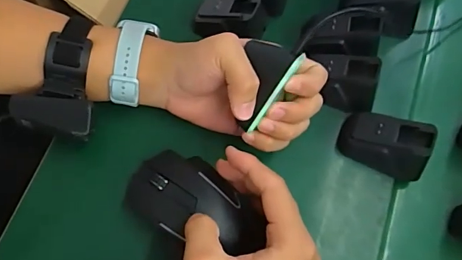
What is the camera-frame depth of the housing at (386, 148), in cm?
33.8
